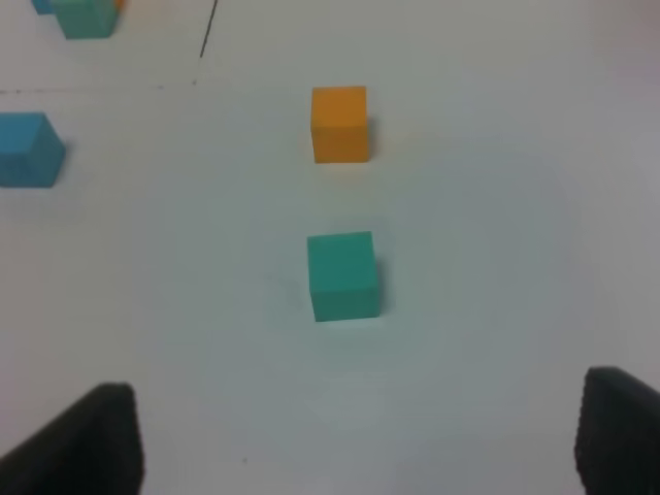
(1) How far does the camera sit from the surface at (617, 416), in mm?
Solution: 104 millimeters
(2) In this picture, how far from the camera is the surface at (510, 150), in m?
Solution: 0.480 meters
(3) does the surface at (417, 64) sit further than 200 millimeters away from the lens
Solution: yes
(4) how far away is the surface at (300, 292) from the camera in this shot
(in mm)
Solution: 414 millimeters
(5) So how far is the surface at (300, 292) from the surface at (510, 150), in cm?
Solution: 19.9 centimeters
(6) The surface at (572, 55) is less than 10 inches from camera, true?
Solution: no
